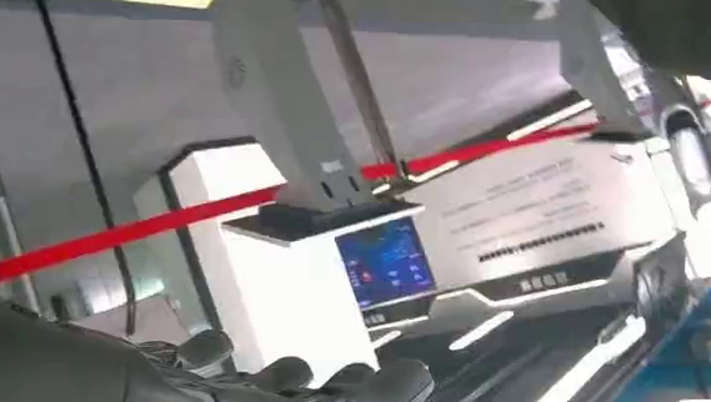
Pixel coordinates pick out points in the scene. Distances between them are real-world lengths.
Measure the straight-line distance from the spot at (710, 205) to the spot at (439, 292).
231.7 inches
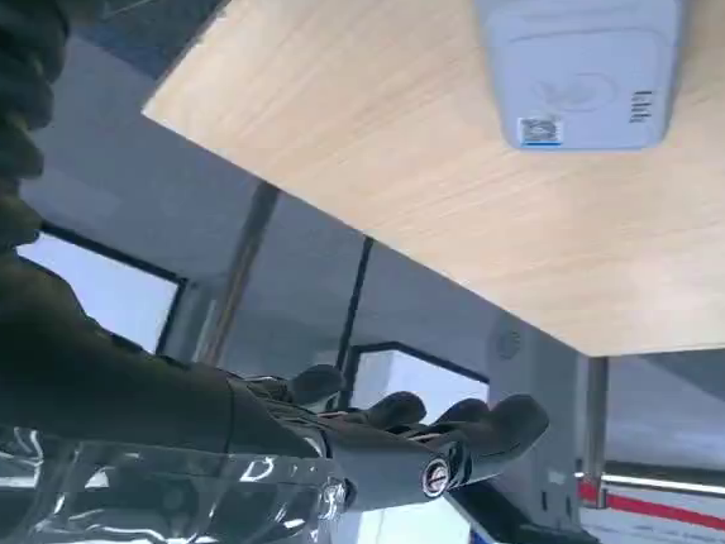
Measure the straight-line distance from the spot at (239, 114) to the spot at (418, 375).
133.1 inches
